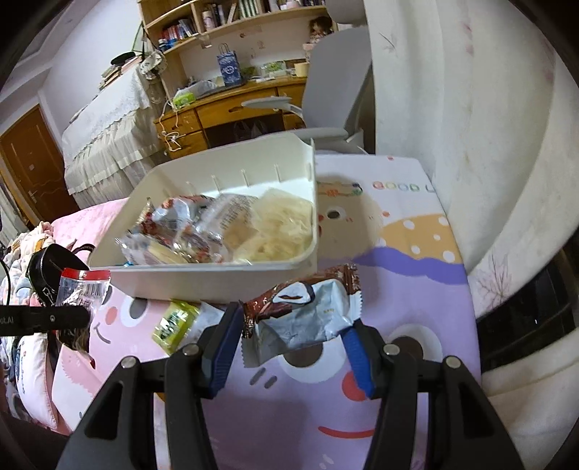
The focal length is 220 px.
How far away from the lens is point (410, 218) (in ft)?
0.913

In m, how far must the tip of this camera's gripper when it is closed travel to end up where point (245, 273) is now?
0.057

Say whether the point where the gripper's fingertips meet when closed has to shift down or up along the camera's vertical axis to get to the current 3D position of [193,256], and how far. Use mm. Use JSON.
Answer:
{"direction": "up", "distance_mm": 28}

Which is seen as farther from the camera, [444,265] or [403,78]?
[403,78]

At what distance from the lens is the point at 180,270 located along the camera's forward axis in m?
0.176

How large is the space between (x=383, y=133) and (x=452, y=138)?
253 millimetres

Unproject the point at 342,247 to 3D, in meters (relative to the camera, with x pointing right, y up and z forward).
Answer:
(0.065, 0.002, 0.269)

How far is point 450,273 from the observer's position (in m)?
0.214

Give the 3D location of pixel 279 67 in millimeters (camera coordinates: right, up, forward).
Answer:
(-76, 1276, 1165)

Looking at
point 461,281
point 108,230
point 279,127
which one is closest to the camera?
point 461,281

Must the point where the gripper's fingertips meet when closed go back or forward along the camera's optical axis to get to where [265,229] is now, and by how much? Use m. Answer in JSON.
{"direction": "forward", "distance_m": 0.100}

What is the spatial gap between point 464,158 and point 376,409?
0.290m

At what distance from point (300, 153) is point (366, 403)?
0.345 meters

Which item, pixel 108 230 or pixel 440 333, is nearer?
pixel 440 333

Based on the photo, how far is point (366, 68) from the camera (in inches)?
15.91

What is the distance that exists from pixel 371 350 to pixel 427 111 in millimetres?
427

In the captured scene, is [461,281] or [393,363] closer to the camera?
[393,363]

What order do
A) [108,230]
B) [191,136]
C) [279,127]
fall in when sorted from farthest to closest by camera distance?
1. [279,127]
2. [191,136]
3. [108,230]

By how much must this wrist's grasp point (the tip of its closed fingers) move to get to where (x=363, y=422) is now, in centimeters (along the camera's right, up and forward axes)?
(6.3, -11.6, 1.3)

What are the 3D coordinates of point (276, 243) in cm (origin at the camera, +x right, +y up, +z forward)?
(-1.6, 0.6, 24.6)

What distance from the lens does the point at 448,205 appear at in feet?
0.859

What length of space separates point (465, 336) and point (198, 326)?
294 millimetres

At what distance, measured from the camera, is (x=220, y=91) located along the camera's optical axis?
3.419 ft

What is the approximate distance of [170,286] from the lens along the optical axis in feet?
0.695

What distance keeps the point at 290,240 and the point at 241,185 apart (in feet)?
0.687

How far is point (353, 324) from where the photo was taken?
0.095 metres

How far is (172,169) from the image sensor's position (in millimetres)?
360
